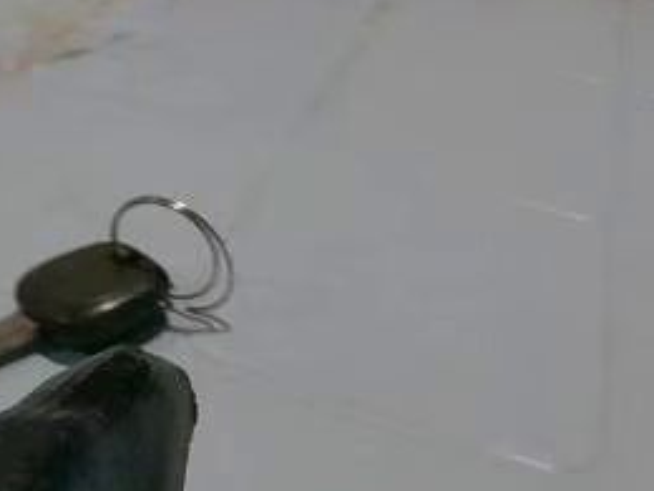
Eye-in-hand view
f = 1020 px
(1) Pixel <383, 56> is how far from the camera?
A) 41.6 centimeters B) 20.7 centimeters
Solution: A
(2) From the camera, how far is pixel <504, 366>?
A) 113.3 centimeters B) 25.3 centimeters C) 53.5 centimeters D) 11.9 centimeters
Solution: B
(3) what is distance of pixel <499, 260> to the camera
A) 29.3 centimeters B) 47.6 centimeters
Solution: A
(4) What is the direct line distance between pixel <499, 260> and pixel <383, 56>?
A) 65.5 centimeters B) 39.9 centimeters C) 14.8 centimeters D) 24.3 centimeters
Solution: C
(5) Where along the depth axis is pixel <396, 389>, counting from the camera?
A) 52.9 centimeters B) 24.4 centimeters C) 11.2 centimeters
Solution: B
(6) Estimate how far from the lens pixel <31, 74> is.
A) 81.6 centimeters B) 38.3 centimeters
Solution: B
